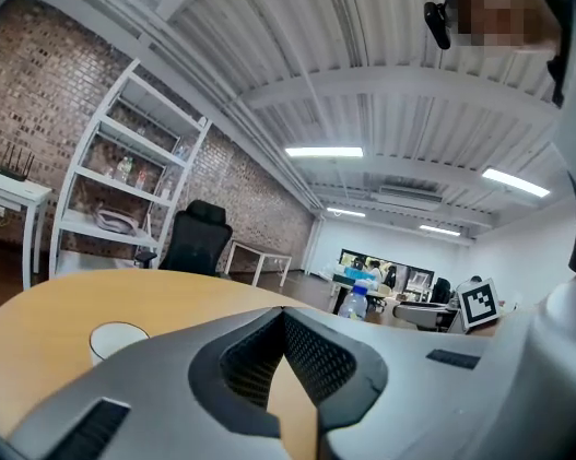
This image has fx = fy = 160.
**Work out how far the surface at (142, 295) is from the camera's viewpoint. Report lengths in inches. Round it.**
About 14 in

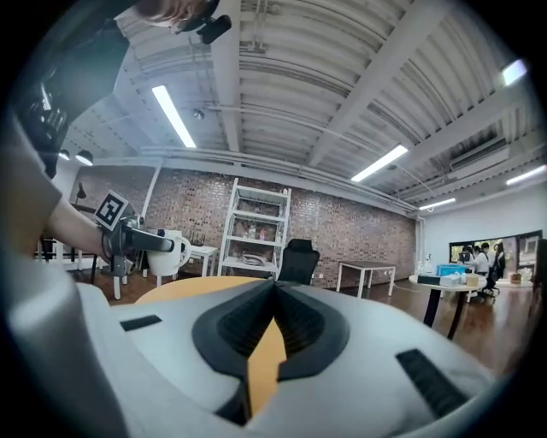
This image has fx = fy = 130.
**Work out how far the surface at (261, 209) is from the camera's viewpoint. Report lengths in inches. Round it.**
About 108 in

